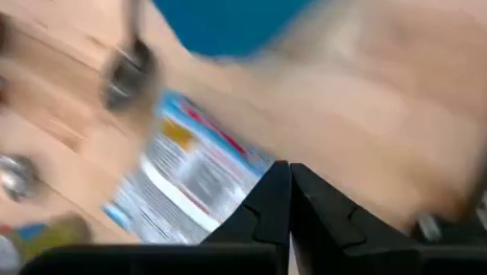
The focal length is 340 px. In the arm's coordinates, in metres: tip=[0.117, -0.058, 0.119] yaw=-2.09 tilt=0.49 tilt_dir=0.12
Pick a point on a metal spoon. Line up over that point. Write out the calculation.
Metal spoon: at (16, 165)
Spot straight below the gripper: (334, 152)
Error right in the image ≈ -0.298 m
Error up in the image ≈ -0.019 m
Image right, in the arm's axes = (cos(yaw), sin(yaw)) = (cos(-2.09), sin(-2.09)) = (-0.496, -0.868)
Image up, in the arm's axes = (-sin(yaw), cos(yaw)) = (0.868, -0.496)
Move = error right × image right + error up × image up = -0.298 × (-0.496, -0.868) + (-0.019) × (0.868, -0.496) = (0.131, 0.268) m
Target = tip + move = (0.117, -0.058) + (0.131, 0.268) = (0.248, 0.210) m
Distance to move = √(0.131² + 0.268²) = 0.298 m
Already lined up (within 0.02 m)? 0.298 ≥ 0.02, so no
